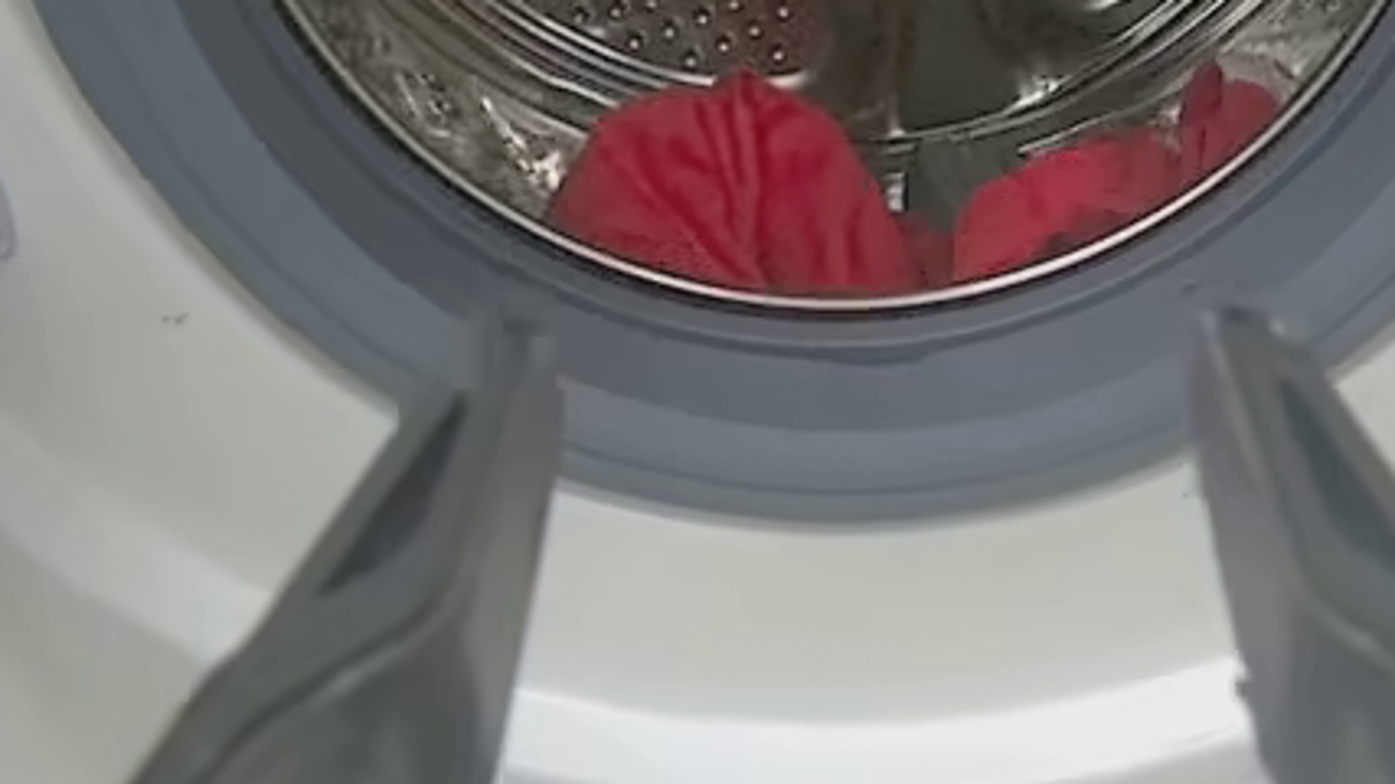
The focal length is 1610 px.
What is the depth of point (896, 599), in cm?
42.3
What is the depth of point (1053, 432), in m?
0.395
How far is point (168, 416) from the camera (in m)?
0.383
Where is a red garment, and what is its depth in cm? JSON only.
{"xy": [710, 191], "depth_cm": 54.9}
